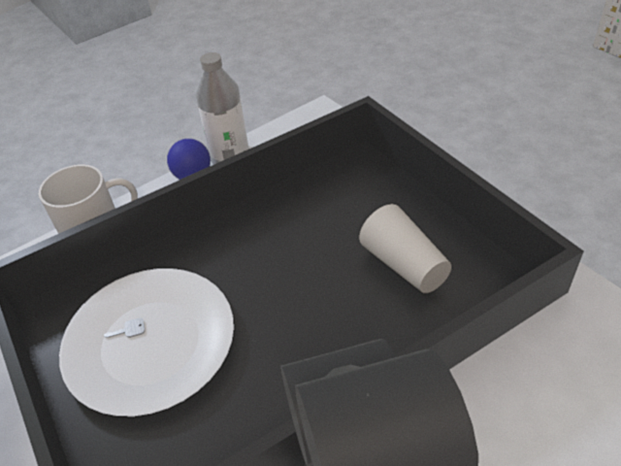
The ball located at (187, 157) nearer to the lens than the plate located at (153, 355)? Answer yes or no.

No.

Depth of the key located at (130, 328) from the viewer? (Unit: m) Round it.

0.74

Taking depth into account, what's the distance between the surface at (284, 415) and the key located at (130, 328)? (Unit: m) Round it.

0.22

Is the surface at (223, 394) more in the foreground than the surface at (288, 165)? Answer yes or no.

Yes.

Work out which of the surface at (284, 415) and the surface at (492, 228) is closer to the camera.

surface at (284, 415)

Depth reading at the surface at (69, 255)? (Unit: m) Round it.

0.78

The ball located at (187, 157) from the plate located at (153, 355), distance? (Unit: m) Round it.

0.31

